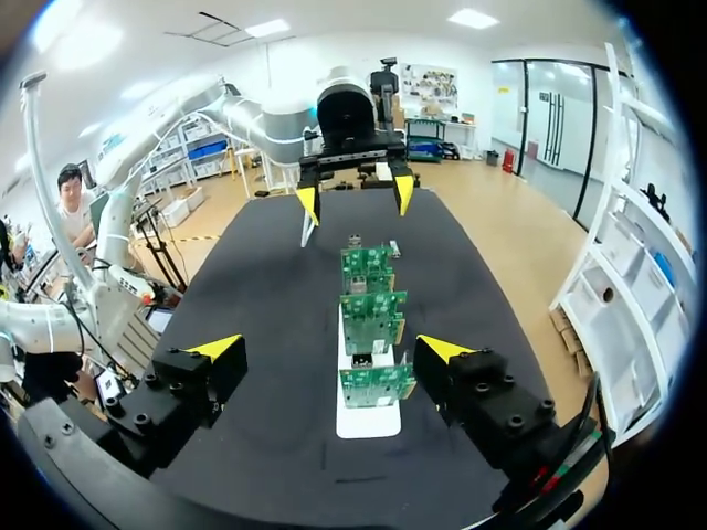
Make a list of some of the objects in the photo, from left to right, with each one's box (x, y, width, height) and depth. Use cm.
white storage bin: [162, 199, 28, 30], 244.0 cm
white storage bin: [186, 187, 18, 25], 276.0 cm
blue storage bin: [188, 140, 40, 20], 350.1 cm
green circuit board: [339, 364, 77, 43], 18.2 cm
green circuit board: [340, 292, 67, 64], 24.7 cm
green circuit board: [341, 245, 53, 49], 29.6 cm
black trash can: [486, 150, 13, 17], 345.5 cm
red fire extinguisher: [503, 149, 12, 24], 313.3 cm

